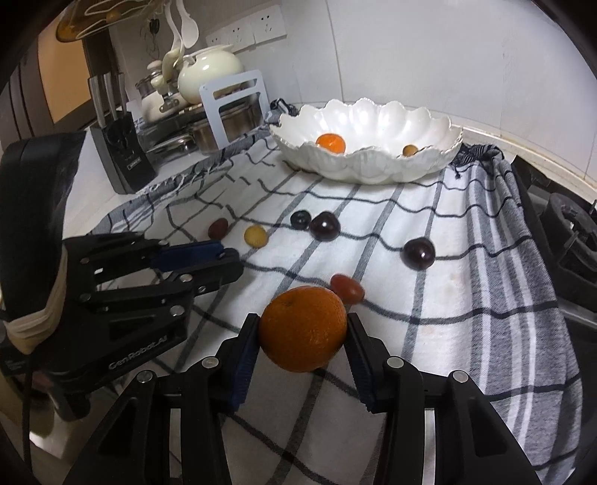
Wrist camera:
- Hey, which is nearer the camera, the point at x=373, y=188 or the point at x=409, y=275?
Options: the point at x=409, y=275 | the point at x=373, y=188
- the point at x=409, y=275
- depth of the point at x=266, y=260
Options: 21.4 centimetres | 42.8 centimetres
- 21.4 centimetres
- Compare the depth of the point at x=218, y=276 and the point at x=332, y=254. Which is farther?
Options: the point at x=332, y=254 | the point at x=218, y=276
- the point at x=332, y=254
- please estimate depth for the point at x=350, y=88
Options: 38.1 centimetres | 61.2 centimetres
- 38.1 centimetres
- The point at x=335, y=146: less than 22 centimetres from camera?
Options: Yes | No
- No
